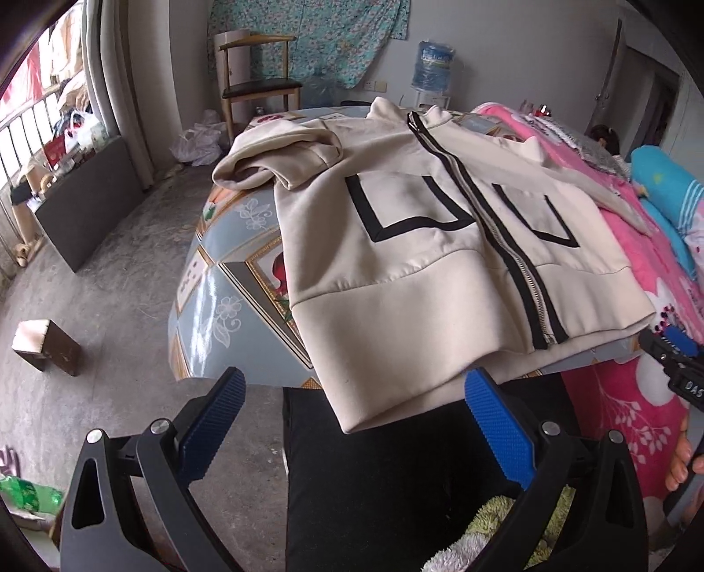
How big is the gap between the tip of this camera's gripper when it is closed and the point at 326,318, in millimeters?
59

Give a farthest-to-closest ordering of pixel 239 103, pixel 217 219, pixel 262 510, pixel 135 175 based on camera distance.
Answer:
1. pixel 239 103
2. pixel 135 175
3. pixel 262 510
4. pixel 217 219

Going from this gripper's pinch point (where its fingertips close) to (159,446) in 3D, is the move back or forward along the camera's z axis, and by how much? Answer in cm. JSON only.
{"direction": "back", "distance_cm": 7.8}

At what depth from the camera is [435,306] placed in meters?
0.196

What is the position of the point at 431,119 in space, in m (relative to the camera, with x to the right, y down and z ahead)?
(0.164, -0.364, 0.454)

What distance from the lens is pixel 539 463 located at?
0.049 m

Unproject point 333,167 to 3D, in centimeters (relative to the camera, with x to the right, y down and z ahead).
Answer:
(-2.2, -15.7, 30.3)

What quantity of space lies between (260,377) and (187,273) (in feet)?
0.536

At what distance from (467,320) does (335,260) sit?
115mm

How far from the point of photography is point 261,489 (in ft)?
1.542

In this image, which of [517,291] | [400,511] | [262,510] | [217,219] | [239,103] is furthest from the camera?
[239,103]

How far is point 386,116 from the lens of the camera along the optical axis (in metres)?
0.437

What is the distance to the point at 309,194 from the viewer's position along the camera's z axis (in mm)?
263

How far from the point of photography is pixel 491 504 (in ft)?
0.499

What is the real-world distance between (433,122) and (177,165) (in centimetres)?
147.6

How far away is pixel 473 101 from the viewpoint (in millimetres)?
1584

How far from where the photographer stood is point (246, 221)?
10.37 inches

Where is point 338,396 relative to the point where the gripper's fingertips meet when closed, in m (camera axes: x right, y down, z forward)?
(-0.008, 0.027, 0.027)

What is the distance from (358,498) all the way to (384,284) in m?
0.164

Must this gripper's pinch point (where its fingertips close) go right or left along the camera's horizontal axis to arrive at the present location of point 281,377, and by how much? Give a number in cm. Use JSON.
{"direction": "left", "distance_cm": 4.9}

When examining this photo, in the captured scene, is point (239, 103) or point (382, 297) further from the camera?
point (239, 103)

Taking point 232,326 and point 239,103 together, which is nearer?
point 232,326

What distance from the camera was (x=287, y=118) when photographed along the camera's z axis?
485 mm

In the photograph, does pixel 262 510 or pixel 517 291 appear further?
pixel 262 510

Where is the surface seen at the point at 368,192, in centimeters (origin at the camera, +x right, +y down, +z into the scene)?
(1.8, -11.7, 28.9)

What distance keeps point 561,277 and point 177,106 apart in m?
1.755

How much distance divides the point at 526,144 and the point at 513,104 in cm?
196.9
